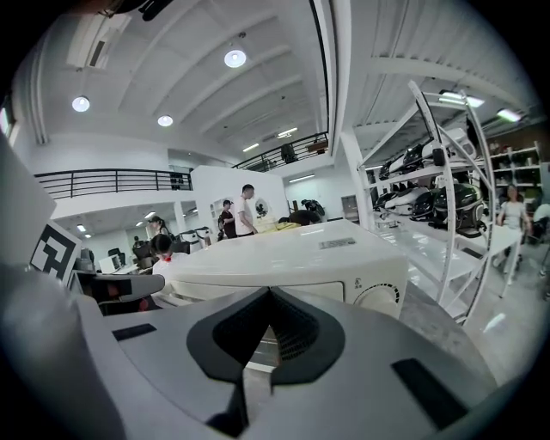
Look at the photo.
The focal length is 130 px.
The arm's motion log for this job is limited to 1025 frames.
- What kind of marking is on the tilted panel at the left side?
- A black-and-white square marker
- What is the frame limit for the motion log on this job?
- The motion log is limited to 1025 frames.
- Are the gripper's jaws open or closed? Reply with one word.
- Closed
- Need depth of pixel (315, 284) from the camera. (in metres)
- 0.12 m
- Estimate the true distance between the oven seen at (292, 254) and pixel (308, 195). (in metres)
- 5.12 m
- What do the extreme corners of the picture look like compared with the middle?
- Dark, almost black
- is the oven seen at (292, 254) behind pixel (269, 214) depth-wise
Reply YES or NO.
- NO
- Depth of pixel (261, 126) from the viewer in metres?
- 4.76 m
